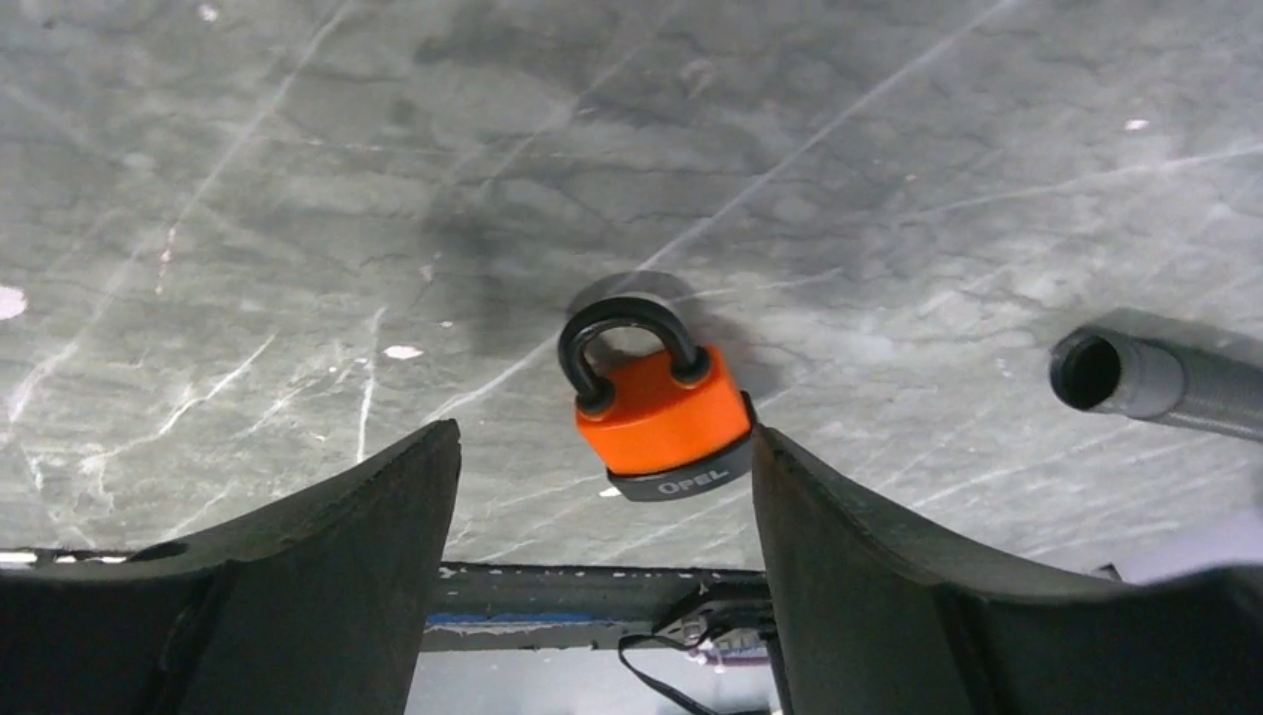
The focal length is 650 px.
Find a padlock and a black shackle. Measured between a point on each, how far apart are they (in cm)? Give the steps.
Padlock: pixel (665, 413), depth ≈ 16.2 cm
Black shackle: pixel (624, 312), depth ≈ 14.8 cm
Difference across the image ≈ 2.6 cm
Depth difference = 16.2 - 14.8 = 1.4 cm
Total distance = √(difference across the image² + depth difference²) = √(2.6² + 1.4²) = 3.0 cm
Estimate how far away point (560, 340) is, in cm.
15.4
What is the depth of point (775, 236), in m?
0.146
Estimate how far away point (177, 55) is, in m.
0.096
